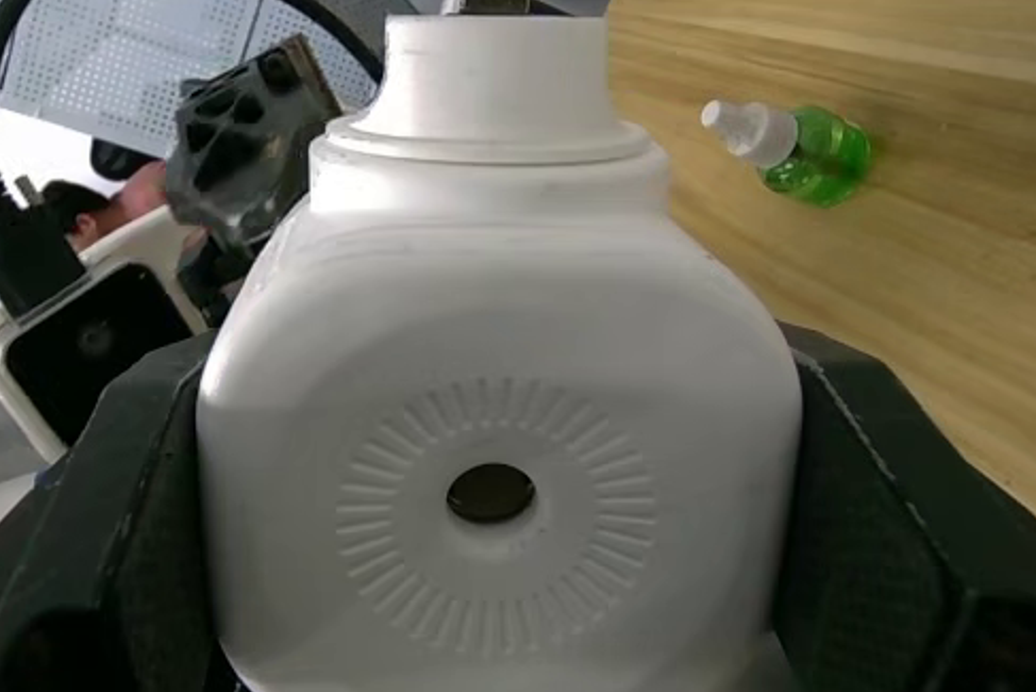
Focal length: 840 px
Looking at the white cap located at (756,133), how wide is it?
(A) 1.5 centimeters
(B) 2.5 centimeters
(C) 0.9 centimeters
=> (B) 2.5 centimeters
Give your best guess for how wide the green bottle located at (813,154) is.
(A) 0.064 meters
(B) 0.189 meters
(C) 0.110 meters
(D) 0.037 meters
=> (D) 0.037 meters
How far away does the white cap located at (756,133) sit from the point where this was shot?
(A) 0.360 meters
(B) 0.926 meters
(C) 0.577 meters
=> (A) 0.360 meters
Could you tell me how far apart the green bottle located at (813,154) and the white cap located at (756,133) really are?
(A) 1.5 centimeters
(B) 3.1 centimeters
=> (B) 3.1 centimeters
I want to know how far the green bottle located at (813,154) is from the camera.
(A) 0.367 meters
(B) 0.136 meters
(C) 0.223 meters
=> (A) 0.367 meters
